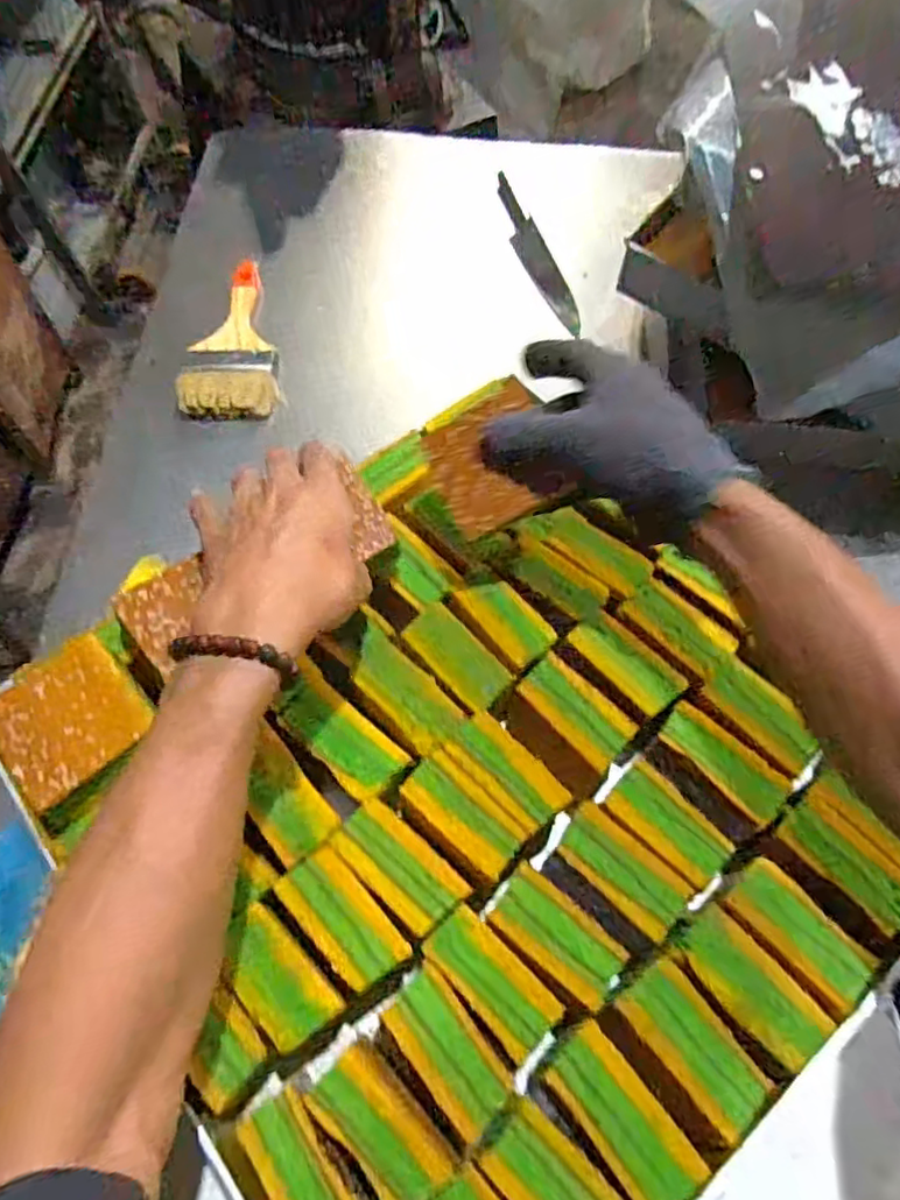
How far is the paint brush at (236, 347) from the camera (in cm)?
79.4
